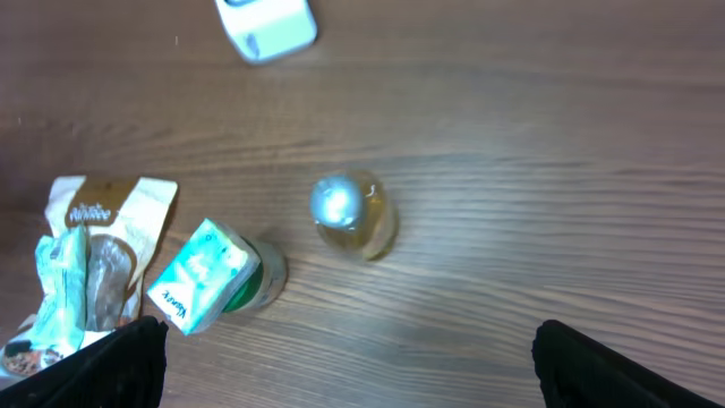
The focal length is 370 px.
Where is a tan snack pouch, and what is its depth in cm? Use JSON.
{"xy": [119, 207], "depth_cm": 38.8}
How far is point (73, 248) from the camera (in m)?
0.366
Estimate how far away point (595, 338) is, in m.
0.316
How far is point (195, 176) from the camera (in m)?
0.421
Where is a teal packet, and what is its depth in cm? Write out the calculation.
Location: (212, 266)
Endpoints: (170, 319), (237, 235)
Span in the image = √((237 - 170)² + (319 - 235)²) = 107 px
True span ≈ 7.9 cm
Depth = focal length · true span / span in the image = 370 · 7.9 / 107 = 27.3 cm
